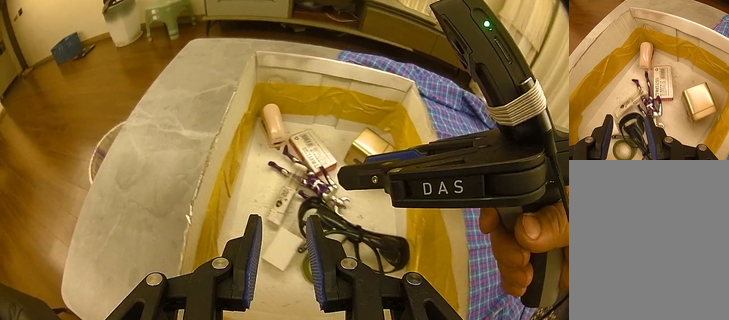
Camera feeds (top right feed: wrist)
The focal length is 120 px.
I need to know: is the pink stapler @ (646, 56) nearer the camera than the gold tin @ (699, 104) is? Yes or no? No.
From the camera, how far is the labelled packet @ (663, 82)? 22.3 cm.
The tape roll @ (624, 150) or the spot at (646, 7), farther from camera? The spot at (646, 7).
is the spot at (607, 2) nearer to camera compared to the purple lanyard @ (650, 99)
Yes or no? No.
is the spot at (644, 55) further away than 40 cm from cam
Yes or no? No.
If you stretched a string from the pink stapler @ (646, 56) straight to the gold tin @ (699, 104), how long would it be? 13.7 cm.
